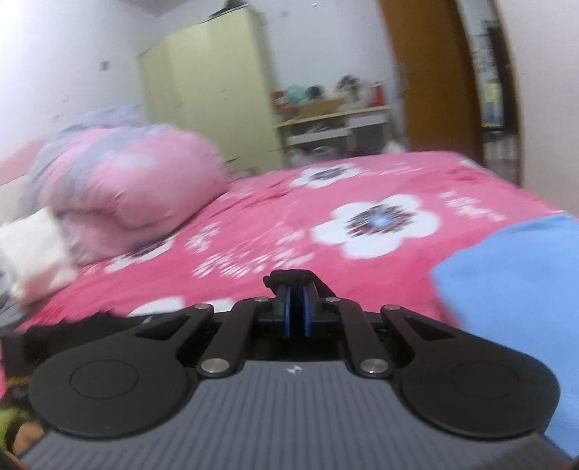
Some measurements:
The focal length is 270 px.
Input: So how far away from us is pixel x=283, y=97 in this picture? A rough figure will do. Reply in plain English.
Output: The distance between the lens and pixel x=283, y=97 is 79 inches.
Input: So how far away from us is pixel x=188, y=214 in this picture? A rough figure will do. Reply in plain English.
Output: The distance between the lens and pixel x=188, y=214 is 29 inches.
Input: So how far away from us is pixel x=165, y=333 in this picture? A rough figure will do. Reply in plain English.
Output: The distance between the lens and pixel x=165, y=333 is 3 inches.
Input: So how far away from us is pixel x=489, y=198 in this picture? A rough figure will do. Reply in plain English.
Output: The distance between the lens and pixel x=489, y=198 is 19 inches.
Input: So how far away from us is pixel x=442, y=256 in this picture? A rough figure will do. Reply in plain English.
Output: The distance between the lens and pixel x=442, y=256 is 14 inches.
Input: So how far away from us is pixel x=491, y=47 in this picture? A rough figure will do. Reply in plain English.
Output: The distance between the lens and pixel x=491, y=47 is 65 inches.
